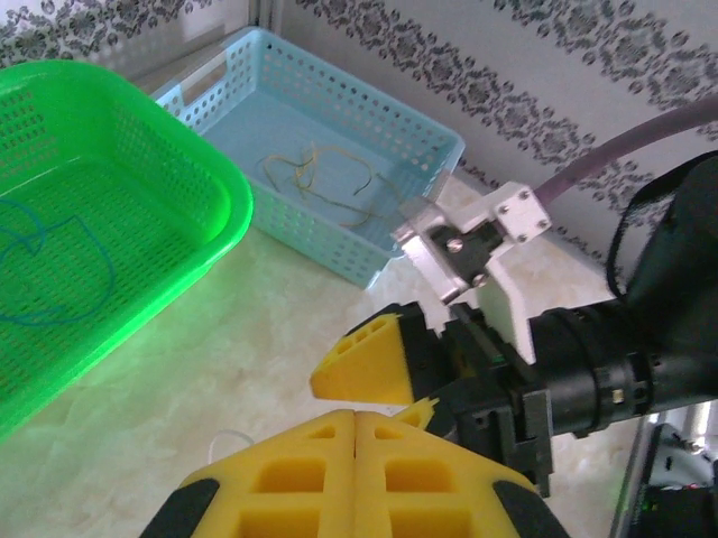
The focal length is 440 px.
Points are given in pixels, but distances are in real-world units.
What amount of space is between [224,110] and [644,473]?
614 millimetres

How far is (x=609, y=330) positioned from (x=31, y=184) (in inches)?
20.18

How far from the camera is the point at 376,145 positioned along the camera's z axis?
0.570m

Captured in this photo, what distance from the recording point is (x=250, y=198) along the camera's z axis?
1.248ft

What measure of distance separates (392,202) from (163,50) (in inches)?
14.79

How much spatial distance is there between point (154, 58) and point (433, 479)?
66.8 cm

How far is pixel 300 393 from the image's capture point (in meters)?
0.405

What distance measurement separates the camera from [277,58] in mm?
544

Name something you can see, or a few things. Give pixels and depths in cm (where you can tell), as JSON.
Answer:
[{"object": "blue cable", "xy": [67, 263]}, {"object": "thin whitish cable", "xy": [226, 433]}, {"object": "light blue basket", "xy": [415, 123], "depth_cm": 52.1}]

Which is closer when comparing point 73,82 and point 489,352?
point 489,352

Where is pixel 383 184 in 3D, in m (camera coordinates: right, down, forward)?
(0.040, -0.111, 0.554)

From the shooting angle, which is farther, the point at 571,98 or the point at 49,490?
the point at 571,98

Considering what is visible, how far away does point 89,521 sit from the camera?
0.322 m

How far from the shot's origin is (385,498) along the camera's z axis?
2.38 inches

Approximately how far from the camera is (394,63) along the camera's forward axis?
630mm

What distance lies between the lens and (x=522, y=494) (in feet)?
0.200

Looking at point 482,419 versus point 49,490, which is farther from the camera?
point 49,490

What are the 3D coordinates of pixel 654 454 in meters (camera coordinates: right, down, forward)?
(0.308, 0.185, 0.443)
